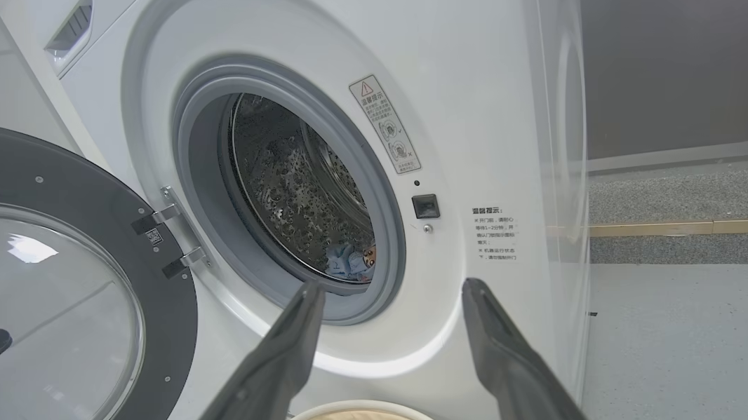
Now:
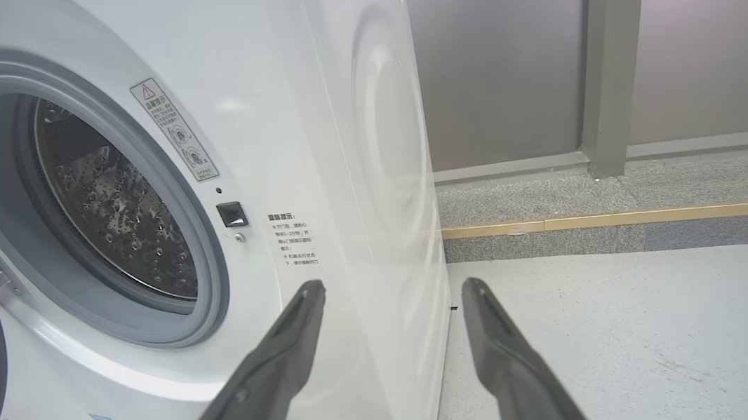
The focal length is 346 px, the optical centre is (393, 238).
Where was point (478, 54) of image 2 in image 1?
[633, 29]
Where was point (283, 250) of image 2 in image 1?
[480, 244]
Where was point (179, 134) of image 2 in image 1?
[390, 128]
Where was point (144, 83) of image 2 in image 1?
[364, 80]
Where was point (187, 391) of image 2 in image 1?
[343, 366]
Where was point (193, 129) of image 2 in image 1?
[405, 124]
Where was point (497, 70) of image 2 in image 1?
[657, 46]
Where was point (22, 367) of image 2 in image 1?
[205, 326]
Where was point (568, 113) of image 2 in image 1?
[747, 94]
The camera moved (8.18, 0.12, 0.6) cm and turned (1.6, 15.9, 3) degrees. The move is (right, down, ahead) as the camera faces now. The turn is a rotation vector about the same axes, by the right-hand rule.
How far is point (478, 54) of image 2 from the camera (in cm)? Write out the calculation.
In image 1: (633, 29)
Lens distortion: too large to triangulate
Depth by eye ≈ 99.8 cm
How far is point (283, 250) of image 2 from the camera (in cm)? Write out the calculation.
In image 1: (480, 244)
Lens distortion: small
Without the rotation = (480, 244) rotated by (-1.6, -15.9, -3) degrees = (383, 251)
Parallax in x = 383 − 283 = 100 px
Pixels from centre = 383 − 393 = -10 px
Depth = (focal length × move right − pixels from centre × move ahead) ÷ parallax = (346 × 8.18 − (-10) × 0.6) ÷ 100 = (2830.28 − (-6)) ÷ 100 = 2836.28 ÷ 100 = 28.4 cm
